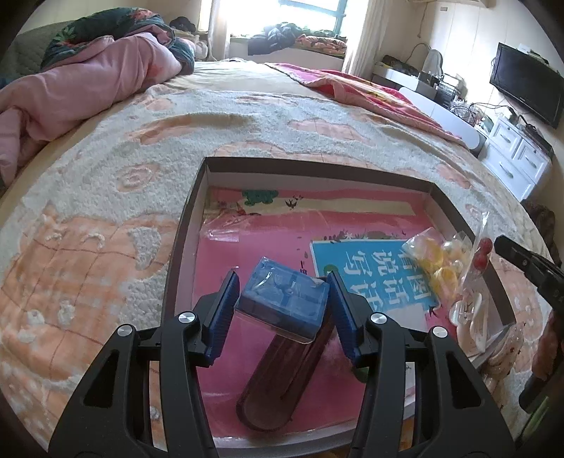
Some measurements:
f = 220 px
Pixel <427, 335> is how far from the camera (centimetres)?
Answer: approximately 6.3 centimetres
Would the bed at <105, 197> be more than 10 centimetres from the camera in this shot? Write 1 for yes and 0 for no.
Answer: 1
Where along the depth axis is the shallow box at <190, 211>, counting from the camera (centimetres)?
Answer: approximately 15.2 centimetres
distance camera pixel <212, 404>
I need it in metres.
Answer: approximately 0.089 metres
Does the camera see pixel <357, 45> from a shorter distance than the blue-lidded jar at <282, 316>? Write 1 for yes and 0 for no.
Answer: 0
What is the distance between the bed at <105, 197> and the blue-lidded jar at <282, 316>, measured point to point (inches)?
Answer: approximately 9.6 inches
